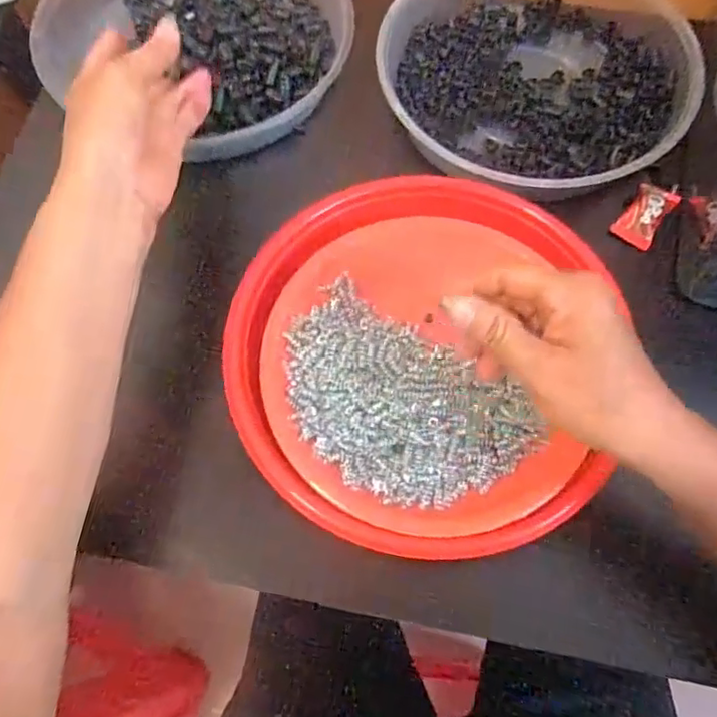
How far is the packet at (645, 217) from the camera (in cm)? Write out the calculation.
Edges: (676, 187), (635, 248)
True size ≈ 5.1 cm
Size in pixels = sqrt((676 - 635)^2 + (248 - 187)^2) = 73 px
Focal length ≈ 600 px
Distance = focal length * true size / size in pixels = 600 * 5.1 / 73 = 41.9 cm
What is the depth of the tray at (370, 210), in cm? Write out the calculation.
Edges: (242, 276), (612, 279)
True size ≈ 22.6 cm
Size in pixels = sqrt((612 - 242)^2 + (279 - 276)^2) = 370 px
Distance = focal length * true size / size in pixels = 600 * 22.6 / 370 = 36.6 cm
